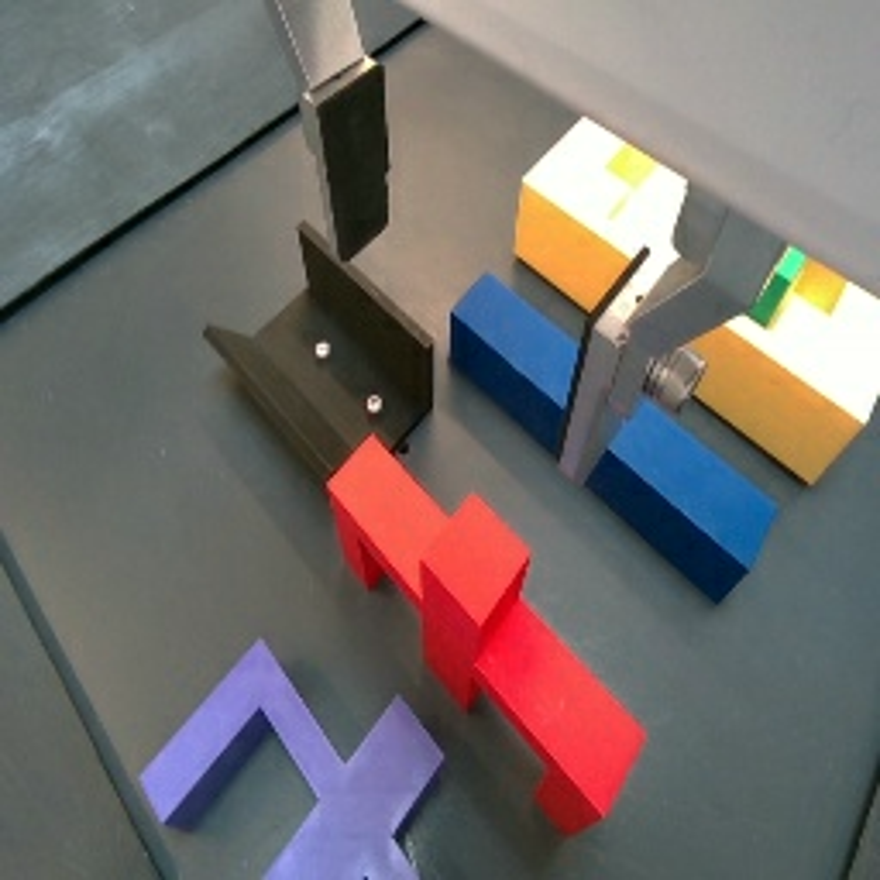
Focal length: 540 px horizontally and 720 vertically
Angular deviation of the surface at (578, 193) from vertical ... 89°
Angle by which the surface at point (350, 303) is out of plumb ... 1°
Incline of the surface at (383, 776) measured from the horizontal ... 1°
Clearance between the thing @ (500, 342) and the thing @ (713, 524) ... 2.4 cm
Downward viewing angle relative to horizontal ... 57°
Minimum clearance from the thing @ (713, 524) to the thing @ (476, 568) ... 10.1 cm
